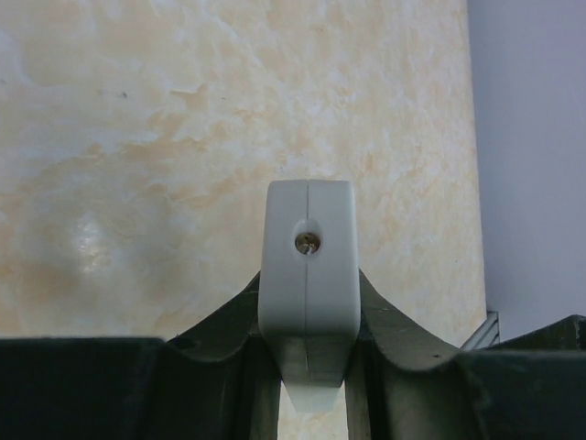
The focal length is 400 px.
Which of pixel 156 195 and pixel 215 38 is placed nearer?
pixel 156 195

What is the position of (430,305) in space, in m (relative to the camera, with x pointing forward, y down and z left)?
(0.516, 0.114, -0.183)

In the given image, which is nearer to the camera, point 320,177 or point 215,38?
point 215,38

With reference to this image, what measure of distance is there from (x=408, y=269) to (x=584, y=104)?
493 millimetres

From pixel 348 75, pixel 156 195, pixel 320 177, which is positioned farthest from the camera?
pixel 348 75

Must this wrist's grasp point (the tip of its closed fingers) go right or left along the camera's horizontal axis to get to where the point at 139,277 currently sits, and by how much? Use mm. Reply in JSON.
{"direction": "left", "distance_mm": 86}

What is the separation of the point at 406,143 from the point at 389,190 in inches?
3.11

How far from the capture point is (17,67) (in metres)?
0.17

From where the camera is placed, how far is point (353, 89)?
15.08 inches

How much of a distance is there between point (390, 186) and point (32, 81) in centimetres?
34.5

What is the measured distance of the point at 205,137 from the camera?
9.59 inches

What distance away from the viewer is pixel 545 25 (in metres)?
0.69

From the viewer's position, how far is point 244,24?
10.72 inches

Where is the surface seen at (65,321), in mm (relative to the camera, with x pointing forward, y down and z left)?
(180, 45, 101)

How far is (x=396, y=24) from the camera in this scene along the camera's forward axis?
467mm

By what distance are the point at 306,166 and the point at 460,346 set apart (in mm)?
451

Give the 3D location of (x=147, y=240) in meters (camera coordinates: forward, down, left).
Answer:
(0.212, 0.011, 0.076)

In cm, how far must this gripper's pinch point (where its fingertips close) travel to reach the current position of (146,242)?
10.5

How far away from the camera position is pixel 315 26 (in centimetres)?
33.7

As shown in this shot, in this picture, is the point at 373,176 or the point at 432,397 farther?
the point at 373,176

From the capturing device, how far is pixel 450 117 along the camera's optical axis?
2.007 feet

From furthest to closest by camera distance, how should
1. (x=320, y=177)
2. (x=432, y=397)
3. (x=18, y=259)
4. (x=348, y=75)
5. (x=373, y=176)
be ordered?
1. (x=373, y=176)
2. (x=348, y=75)
3. (x=320, y=177)
4. (x=18, y=259)
5. (x=432, y=397)

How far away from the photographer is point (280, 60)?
30.1 centimetres

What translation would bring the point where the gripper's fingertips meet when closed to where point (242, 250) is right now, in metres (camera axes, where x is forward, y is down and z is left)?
(0.114, 0.001, 0.040)

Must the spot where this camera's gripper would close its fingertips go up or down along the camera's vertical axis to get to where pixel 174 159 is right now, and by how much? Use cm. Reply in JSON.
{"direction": "up", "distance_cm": 5.4}

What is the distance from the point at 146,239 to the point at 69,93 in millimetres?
77

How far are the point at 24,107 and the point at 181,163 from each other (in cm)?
7.9
